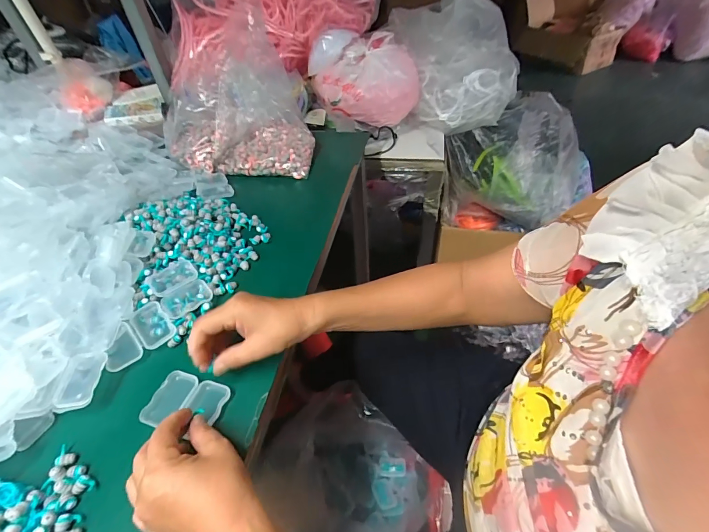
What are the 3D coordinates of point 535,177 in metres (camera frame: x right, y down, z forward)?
(0.462, -0.225, 0.873)

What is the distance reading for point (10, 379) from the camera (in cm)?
32.9

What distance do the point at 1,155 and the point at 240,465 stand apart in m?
0.630

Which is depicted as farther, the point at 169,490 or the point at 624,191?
the point at 169,490

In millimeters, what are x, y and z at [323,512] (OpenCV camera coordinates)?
(-59, 472, 655)

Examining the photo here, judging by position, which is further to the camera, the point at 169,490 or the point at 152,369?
the point at 152,369

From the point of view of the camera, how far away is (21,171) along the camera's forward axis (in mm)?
539

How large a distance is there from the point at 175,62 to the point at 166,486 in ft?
2.791

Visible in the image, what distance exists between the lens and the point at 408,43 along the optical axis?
2.768ft

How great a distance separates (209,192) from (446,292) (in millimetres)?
459

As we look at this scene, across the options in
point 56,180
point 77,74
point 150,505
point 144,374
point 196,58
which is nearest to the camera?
point 150,505

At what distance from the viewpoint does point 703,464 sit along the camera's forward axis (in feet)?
0.522

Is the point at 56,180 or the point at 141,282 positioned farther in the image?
the point at 56,180

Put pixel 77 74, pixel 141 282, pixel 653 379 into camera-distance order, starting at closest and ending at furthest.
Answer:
pixel 653 379, pixel 141 282, pixel 77 74

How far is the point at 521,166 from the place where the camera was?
0.859 metres

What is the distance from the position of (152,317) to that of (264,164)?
13.64 inches

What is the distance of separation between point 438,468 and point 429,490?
0.040 metres

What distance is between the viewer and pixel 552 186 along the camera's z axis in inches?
33.39

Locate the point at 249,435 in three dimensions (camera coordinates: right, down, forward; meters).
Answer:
(-0.100, 0.162, 0.326)

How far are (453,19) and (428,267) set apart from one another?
707mm

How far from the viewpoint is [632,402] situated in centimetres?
20.1

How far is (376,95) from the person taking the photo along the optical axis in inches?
31.87

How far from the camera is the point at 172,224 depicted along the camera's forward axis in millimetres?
486
